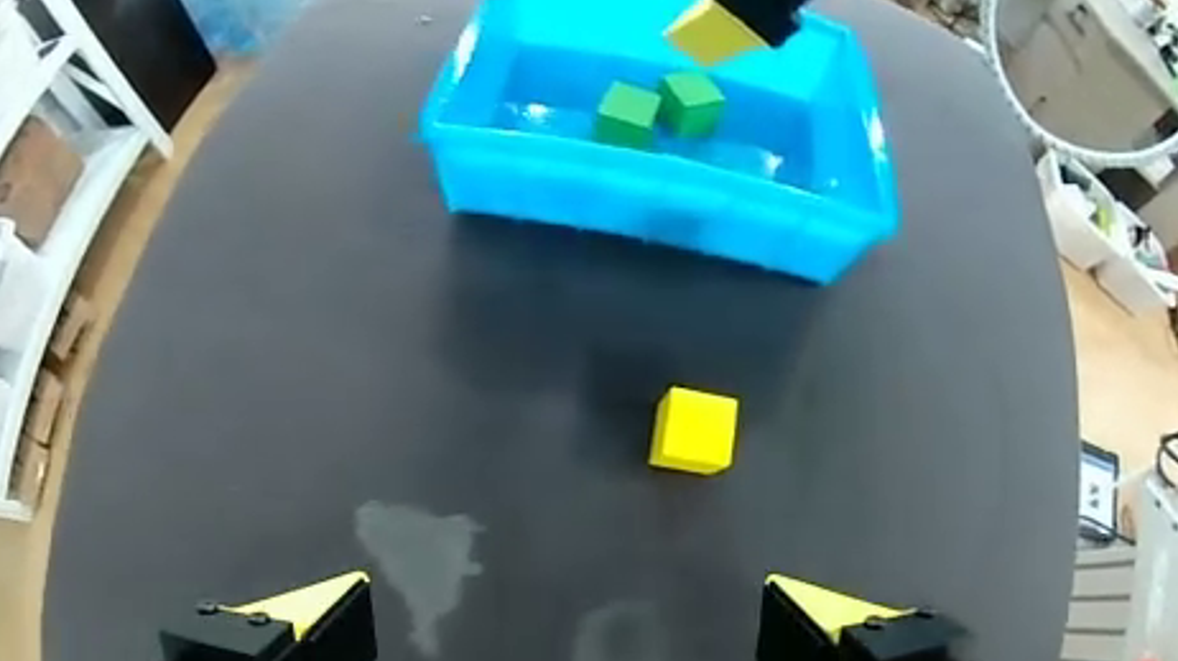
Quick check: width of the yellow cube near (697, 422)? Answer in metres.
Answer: approx. 0.034 m
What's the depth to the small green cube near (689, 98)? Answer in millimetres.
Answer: approx. 269 mm
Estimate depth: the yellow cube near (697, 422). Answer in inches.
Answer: approx. 8.8 in
